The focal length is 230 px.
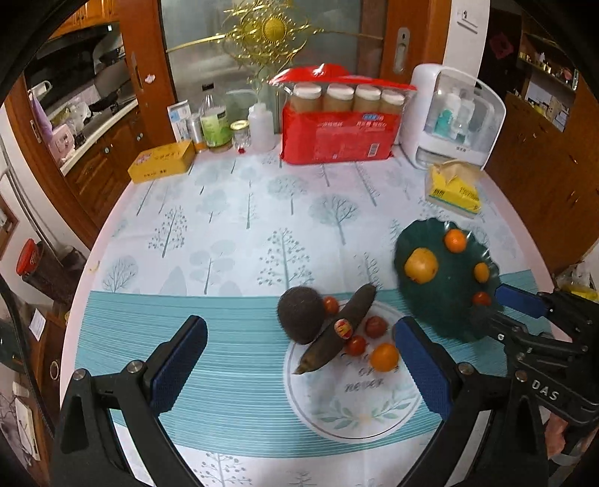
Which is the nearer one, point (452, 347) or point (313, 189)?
point (452, 347)

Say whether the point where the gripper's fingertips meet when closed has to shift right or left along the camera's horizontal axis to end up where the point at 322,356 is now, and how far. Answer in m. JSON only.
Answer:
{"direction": "right", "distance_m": 0.028}

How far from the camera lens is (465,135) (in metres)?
0.411

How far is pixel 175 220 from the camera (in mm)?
412

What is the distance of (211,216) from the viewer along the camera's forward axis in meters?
0.417

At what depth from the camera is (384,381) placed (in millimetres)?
254

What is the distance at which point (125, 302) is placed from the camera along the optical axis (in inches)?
12.13

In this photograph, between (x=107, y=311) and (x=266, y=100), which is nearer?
(x=107, y=311)

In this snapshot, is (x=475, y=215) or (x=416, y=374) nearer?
(x=416, y=374)

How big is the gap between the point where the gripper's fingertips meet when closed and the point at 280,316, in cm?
14.2

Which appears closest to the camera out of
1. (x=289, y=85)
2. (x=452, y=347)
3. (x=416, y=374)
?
(x=416, y=374)

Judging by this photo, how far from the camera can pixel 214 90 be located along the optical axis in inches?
16.83

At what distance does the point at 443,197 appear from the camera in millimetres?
421

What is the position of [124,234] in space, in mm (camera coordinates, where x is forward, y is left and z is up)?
(396, 379, 43)

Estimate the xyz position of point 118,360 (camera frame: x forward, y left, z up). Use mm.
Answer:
(251, 284, -168)

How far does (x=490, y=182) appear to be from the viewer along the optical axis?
1.722 ft

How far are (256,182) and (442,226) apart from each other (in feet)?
1.284

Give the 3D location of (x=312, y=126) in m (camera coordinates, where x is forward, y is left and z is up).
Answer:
(0.412, -0.029, 0.257)

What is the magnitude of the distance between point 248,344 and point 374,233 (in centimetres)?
27.7

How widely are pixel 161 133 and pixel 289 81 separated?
1.564ft

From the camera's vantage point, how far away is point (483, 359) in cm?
25.2

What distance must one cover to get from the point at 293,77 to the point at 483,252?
494 millimetres

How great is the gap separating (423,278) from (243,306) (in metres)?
0.267

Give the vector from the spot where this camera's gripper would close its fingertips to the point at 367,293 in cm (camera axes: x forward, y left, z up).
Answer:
(15.3, -8.9, -1.6)

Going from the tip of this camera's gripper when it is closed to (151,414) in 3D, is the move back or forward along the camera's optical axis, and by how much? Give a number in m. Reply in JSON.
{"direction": "back", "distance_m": 0.086}

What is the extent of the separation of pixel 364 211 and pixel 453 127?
354 mm

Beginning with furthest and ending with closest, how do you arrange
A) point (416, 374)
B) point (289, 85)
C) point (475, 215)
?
point (475, 215) > point (289, 85) > point (416, 374)
